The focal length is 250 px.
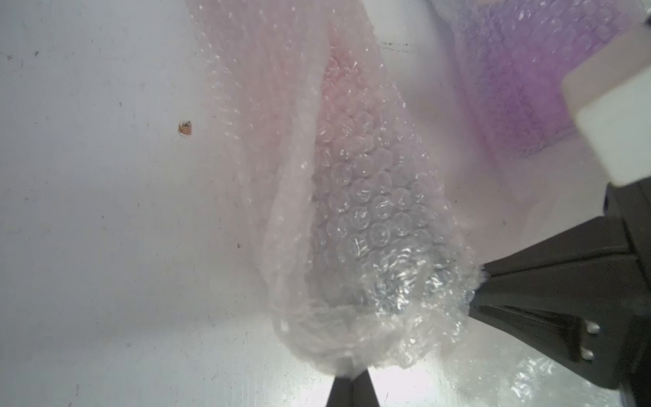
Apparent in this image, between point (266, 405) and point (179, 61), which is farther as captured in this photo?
point (179, 61)

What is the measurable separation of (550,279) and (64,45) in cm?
33.7

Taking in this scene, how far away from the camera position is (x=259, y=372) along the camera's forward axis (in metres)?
0.177

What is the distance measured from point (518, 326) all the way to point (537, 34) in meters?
0.196

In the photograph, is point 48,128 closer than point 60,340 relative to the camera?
No

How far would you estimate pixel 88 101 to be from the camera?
19.1cm

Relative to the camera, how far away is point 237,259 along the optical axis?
18.9 centimetres

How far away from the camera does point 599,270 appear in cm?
9.9

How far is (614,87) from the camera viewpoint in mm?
78

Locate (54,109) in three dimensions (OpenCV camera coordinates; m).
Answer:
(-0.191, -0.062, 0.186)

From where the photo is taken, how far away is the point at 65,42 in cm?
19.7

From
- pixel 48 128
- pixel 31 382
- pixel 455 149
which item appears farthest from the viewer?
pixel 455 149

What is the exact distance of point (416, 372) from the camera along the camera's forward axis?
201 mm

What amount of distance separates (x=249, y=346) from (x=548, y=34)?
30.4cm

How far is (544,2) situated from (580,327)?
20.8 cm

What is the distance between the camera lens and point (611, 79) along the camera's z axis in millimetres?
80

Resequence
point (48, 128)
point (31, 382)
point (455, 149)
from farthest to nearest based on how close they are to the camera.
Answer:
point (455, 149) > point (48, 128) > point (31, 382)

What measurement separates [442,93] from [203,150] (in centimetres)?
22.7

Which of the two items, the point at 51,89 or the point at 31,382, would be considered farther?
the point at 51,89

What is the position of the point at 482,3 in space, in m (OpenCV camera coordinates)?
(0.132, -0.157, 0.220)

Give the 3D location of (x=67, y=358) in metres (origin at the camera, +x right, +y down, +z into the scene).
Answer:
(-0.163, 0.092, 0.157)

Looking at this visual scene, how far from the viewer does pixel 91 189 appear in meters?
0.179

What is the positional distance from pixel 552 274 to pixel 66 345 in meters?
0.277
